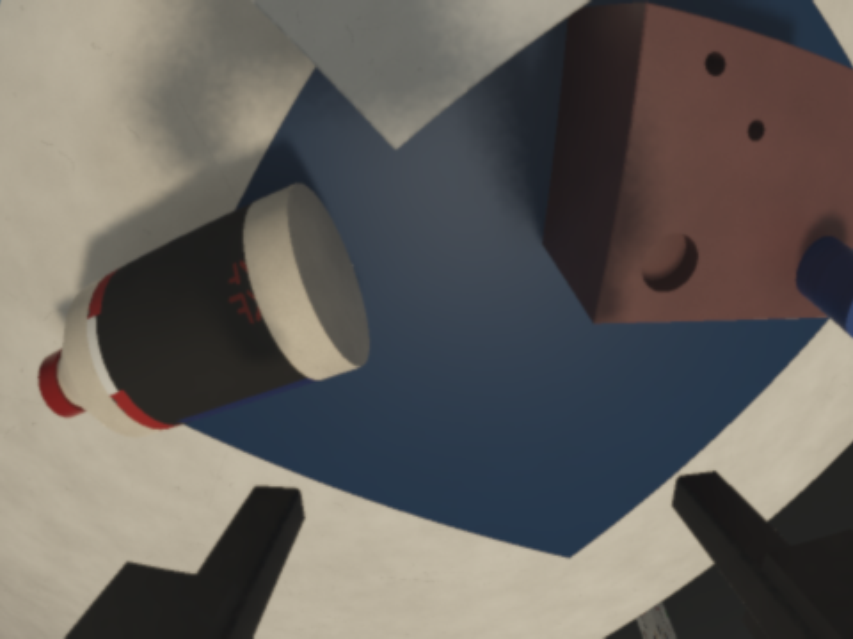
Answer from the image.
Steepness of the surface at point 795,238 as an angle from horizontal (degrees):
0°
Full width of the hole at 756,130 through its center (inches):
0.3 in
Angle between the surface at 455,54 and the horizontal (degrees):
0°
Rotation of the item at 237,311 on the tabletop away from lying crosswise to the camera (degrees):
19°
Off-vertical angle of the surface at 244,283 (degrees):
56°
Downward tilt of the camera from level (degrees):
58°
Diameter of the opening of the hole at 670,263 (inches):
0.8 in
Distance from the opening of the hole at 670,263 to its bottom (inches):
0.3 in
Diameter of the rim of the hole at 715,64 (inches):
0.3 in
